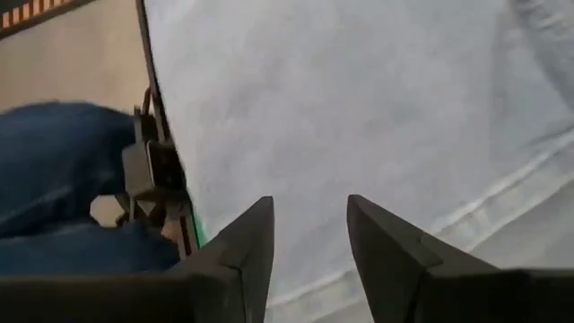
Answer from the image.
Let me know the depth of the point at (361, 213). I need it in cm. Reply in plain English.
The depth of the point at (361, 213) is 9.1 cm.

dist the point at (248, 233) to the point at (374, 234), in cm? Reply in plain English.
The distance of the point at (248, 233) from the point at (374, 234) is about 3.6 cm.

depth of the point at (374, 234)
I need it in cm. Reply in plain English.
The point at (374, 234) has a depth from the camera of 8.3 cm.

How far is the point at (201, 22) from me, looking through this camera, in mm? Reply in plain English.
In camera coordinates, the point at (201, 22) has a depth of 291 mm.

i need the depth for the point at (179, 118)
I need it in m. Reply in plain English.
The point at (179, 118) has a depth from the camera of 0.281 m.

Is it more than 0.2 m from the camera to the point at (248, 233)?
no

